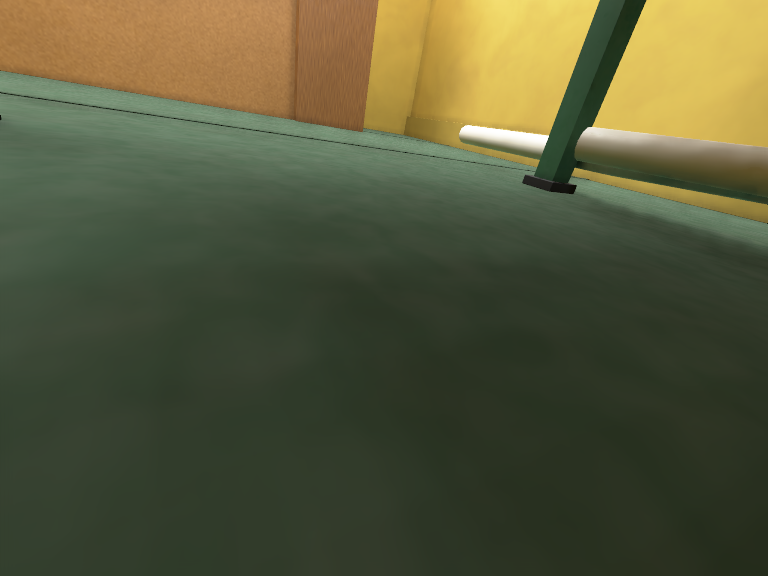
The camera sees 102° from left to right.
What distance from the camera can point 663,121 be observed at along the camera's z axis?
1358mm

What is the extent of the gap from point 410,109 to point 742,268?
3.359 m

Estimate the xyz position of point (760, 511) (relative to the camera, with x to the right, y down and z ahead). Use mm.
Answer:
(122, 72, 101)

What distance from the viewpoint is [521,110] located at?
201.3cm

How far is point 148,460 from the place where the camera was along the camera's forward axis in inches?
3.29

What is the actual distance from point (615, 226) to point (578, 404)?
525mm

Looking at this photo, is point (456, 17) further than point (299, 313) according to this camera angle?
Yes

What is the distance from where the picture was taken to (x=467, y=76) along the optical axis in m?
2.447

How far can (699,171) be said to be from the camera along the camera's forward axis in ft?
1.762

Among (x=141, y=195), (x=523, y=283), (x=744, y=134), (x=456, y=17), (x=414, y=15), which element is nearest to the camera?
(x=523, y=283)

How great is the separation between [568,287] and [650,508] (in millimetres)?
176

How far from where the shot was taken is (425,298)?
19.0 cm

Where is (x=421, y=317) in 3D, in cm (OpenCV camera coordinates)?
(2.1, 1.6, 17.0)

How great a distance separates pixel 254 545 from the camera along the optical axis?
72 millimetres

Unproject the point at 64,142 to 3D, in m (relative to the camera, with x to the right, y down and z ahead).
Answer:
(-0.407, -0.185, 0.395)

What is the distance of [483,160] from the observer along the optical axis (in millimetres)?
1602

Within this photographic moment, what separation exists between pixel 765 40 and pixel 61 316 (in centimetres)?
196.6

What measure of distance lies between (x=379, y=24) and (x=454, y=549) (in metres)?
3.596

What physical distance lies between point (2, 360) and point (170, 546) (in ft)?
0.304

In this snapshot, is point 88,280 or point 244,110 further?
point 244,110

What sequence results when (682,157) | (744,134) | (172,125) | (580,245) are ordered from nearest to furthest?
(580,245)
(682,157)
(172,125)
(744,134)

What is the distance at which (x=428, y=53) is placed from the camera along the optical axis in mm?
2900

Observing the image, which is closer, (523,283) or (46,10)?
(523,283)
